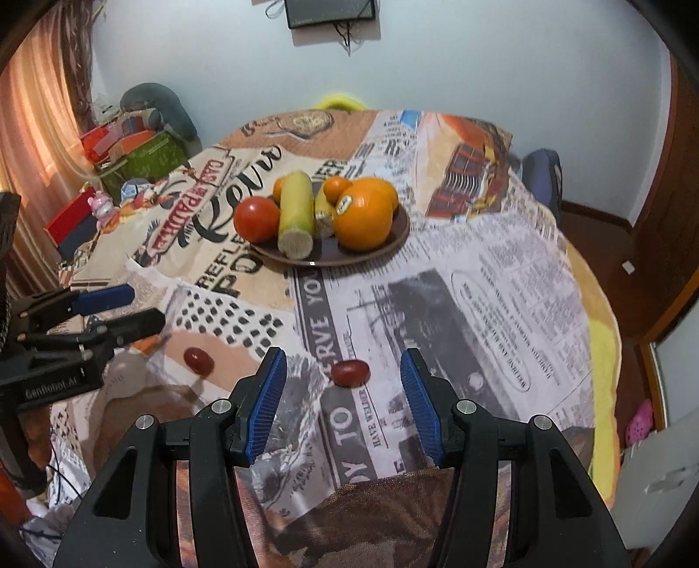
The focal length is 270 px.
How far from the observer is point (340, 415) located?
176mm

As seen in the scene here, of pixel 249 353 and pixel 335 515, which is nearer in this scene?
pixel 335 515

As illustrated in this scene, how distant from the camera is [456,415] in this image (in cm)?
7.1

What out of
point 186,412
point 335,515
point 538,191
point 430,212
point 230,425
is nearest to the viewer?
point 230,425

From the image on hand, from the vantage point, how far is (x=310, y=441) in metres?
0.163

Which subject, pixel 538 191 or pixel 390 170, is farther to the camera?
pixel 538 191

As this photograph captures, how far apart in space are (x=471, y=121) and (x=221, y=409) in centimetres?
66.6

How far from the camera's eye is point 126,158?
3.130 feet

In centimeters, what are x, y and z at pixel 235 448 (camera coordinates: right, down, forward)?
(-2.8, 4.2, 5.8)

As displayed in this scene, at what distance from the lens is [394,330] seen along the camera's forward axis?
22.1cm

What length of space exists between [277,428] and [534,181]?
4.612 feet

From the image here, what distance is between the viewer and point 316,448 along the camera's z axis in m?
0.159

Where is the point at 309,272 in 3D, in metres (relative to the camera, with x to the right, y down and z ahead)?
(-0.032, -0.016, 0.265)

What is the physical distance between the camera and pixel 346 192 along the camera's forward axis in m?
0.248

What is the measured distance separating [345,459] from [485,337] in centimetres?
14.6

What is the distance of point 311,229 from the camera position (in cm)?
24.5

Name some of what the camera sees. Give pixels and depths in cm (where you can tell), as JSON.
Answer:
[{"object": "pale yellow-green cob", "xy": [296, 210], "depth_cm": 25.2}, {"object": "dark brown plate", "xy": [393, 238], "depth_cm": 27.6}, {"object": "wall", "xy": [481, 66]}, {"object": "cloth", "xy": [481, 280], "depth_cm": 24.1}, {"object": "red tomato", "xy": [257, 219], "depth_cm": 24.9}, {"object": "large orange", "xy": [363, 219], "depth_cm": 23.7}]

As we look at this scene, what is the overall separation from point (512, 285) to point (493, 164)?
0.301 metres
